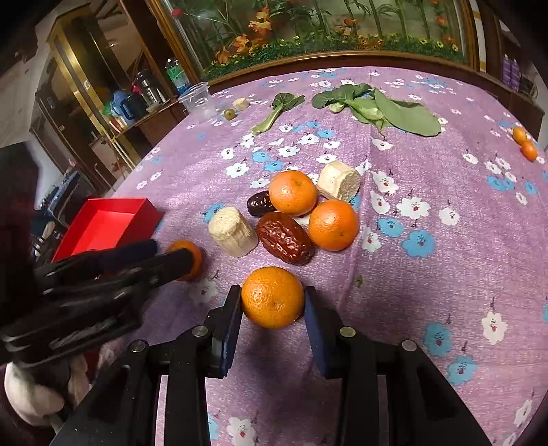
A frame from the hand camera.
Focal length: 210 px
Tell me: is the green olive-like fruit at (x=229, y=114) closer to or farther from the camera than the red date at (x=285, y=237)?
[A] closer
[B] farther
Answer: B
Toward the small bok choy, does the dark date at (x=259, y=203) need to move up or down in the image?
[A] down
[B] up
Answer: B
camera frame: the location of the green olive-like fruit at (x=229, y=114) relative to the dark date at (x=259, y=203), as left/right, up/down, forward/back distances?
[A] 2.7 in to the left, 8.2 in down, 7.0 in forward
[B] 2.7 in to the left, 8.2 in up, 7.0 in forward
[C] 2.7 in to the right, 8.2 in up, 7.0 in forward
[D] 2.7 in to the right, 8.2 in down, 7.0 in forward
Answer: B
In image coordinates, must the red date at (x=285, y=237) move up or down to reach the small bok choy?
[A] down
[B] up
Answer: B
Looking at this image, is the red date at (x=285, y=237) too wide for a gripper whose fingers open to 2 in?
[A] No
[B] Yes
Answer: A
